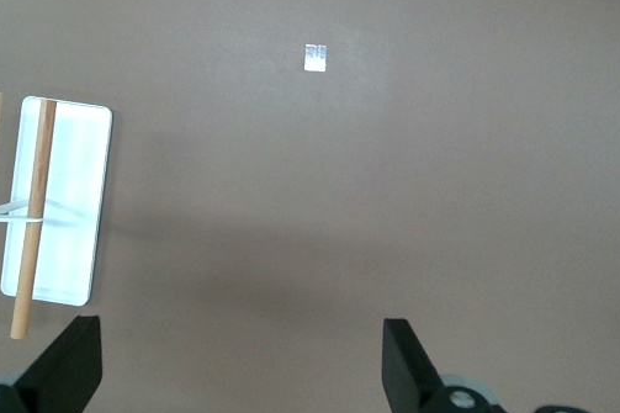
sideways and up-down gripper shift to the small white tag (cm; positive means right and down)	(6, -14)
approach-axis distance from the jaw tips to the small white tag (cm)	41
